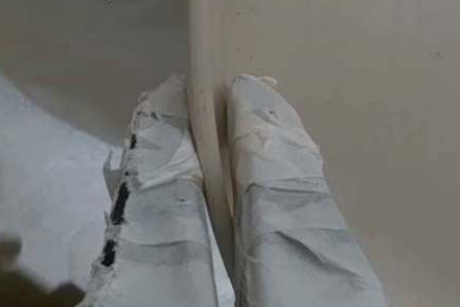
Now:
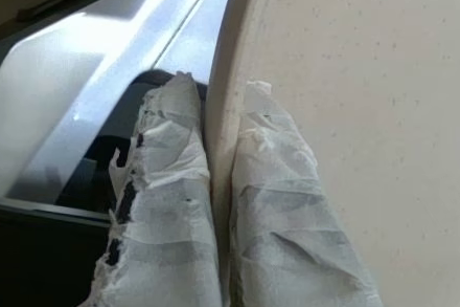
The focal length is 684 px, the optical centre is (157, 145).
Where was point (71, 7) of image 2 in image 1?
out of view
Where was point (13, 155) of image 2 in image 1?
out of view
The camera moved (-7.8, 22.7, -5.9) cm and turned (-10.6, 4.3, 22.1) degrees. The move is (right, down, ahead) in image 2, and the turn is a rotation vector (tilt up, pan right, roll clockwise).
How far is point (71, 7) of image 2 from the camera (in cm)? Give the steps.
Same point in image 1: out of view, so can't triangulate
Estimated depth ≈ 47.2 cm
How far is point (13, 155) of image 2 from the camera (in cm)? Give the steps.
Same point in image 1: out of view, so can't triangulate
Estimated depth ≈ 47.4 cm
